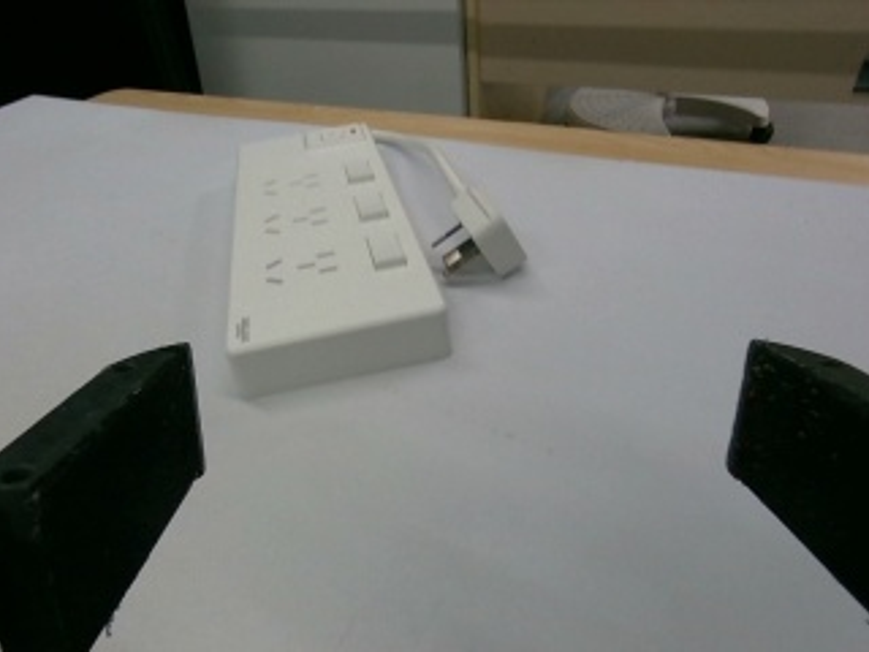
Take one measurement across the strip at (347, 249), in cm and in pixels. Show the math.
Physical size: about 8.4 cm
Endpoints: (231, 274), (417, 235)
Size in the image = sqrt((417 - 231)^2 + (274 - 235)^2) = 190 px
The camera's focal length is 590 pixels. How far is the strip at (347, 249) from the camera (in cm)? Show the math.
Distance from the camera = focal length * physical size / size in the image = 590 * 8.4 / 190 = 26.1 cm
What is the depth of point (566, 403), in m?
0.214
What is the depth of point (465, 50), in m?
1.436
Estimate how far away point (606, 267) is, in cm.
28.0
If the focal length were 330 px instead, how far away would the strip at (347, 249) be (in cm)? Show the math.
Distance from the camera = focal length * physical size / size in the image = 330 * 8.4 / 190 = 14.6 cm
